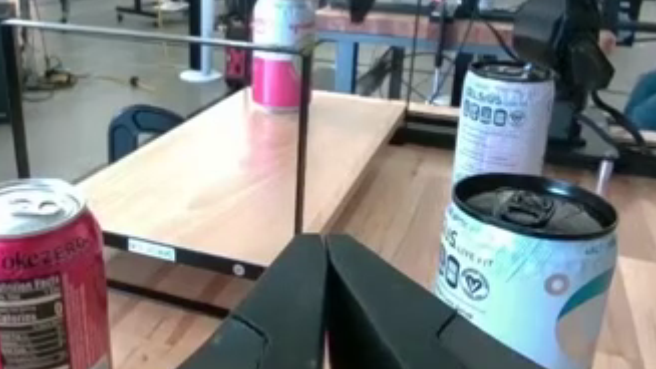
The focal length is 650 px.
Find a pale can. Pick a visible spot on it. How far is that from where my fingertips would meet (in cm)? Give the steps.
Where the fingertips would meet: pixel (327, 265), depth ~ 11.0 cm
Pale can: pixel (528, 235), depth ~ 20.6 cm
Ahead = object depth - fingertip depth = 20.6 - 11.0 = 9.6 cm
Right of the fingertips ~ 7.3 cm
Down from the fingertips ~ 0.7 cm
Distance = sqrt(ahead**2 + right**2 + down**2) = sqrt(9.6**2 + 7.3**2 + 0.7**2) = 12.1 cm
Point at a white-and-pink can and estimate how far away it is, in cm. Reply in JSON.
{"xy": [273, 83], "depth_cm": 70.0}
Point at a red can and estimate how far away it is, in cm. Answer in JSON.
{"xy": [29, 277], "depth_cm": 26.4}
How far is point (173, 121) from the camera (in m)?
0.696
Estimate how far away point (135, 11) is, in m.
4.234
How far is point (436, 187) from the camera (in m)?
0.640
